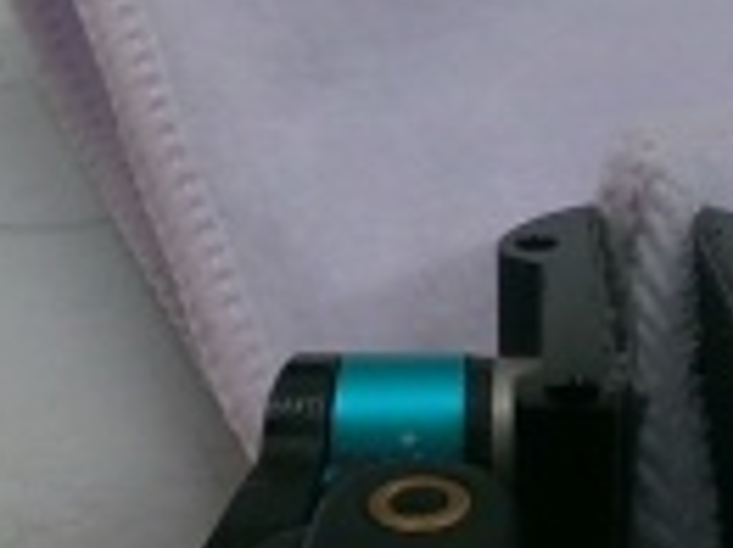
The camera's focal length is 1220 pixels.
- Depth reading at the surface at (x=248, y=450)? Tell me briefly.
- About 12.6 cm.
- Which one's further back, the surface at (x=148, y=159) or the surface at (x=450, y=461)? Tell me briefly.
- Probably the surface at (x=148, y=159).
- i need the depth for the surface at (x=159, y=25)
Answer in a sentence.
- I'd say 13.8 cm.
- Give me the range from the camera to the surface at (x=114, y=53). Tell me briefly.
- 13.1 cm or so.
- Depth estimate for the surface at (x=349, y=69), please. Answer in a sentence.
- The depth is 15.9 cm.
